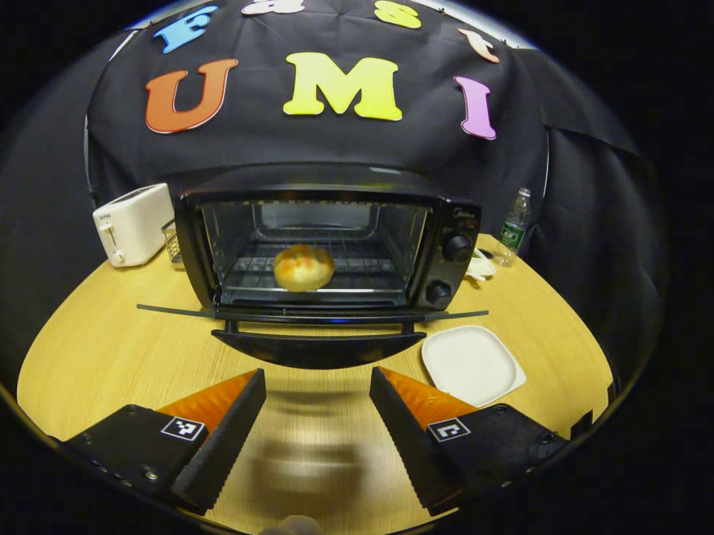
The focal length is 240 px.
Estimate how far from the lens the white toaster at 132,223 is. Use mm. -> 289 millimeters.
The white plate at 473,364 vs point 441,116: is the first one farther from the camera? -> No.
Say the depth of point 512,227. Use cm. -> 45.8 centimeters.
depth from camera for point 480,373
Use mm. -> 239 millimeters.
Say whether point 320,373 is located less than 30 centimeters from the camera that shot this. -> Yes.
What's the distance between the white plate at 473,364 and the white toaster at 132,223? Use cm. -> 61.6 centimeters.
